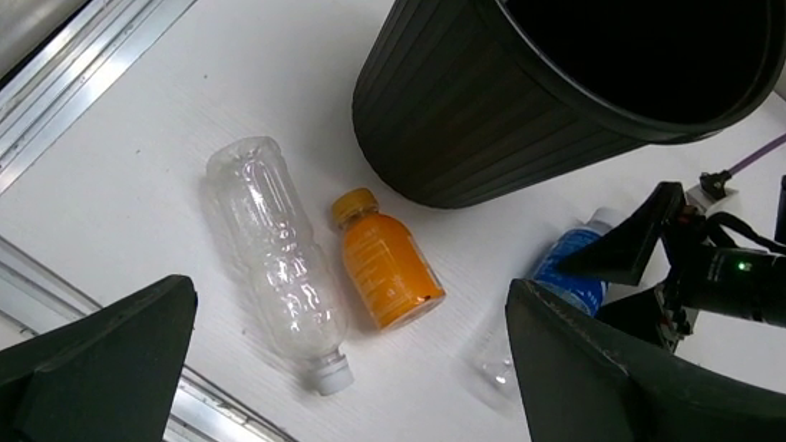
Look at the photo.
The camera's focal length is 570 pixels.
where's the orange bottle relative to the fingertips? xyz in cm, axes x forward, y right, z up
(29.5, 2.8, -2.7)
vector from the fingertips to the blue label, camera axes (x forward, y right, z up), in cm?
(35.8, 20.4, -4.2)
